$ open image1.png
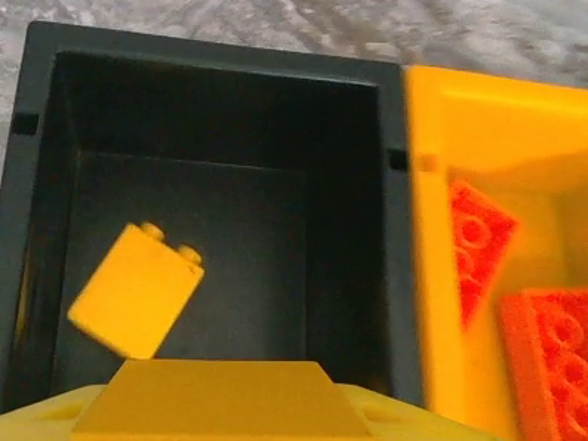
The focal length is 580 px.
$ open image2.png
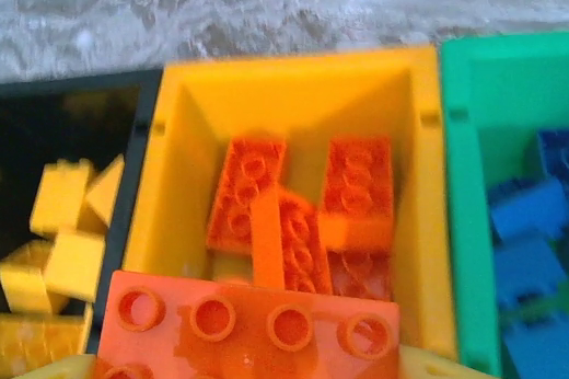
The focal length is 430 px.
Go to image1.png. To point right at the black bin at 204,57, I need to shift 0.005 meters to the left and 0.035 meters up.
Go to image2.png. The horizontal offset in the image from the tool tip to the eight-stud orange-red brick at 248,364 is 0.001 meters to the right.
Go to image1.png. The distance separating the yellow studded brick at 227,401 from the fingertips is 0.032 meters.
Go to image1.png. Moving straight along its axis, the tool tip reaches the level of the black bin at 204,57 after 0.113 meters.
